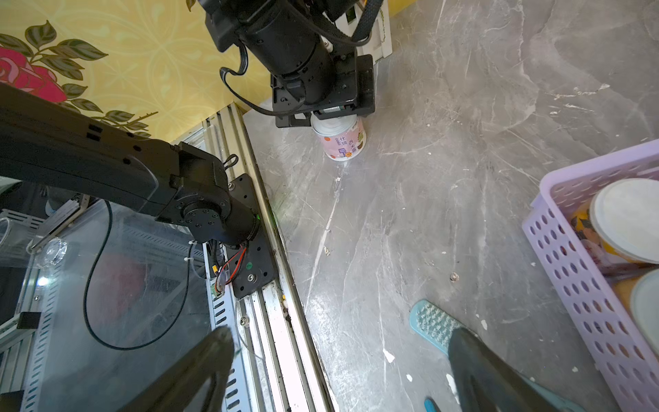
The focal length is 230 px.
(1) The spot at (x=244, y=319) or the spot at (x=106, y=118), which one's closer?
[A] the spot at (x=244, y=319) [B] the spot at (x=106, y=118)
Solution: A
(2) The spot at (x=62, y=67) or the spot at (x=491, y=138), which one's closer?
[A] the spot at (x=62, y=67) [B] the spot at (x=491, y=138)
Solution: B
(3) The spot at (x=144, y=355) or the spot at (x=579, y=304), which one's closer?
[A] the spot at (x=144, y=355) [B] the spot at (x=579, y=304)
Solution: B
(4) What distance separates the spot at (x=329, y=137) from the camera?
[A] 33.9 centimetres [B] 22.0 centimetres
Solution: A
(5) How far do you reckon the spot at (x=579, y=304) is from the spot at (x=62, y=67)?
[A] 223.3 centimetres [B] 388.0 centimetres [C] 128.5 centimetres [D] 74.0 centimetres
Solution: D
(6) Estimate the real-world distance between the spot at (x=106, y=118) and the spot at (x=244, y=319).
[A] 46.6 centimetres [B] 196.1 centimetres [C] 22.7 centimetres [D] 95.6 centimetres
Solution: A
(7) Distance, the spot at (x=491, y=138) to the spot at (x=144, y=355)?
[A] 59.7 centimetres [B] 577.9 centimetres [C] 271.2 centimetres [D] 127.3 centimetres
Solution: A
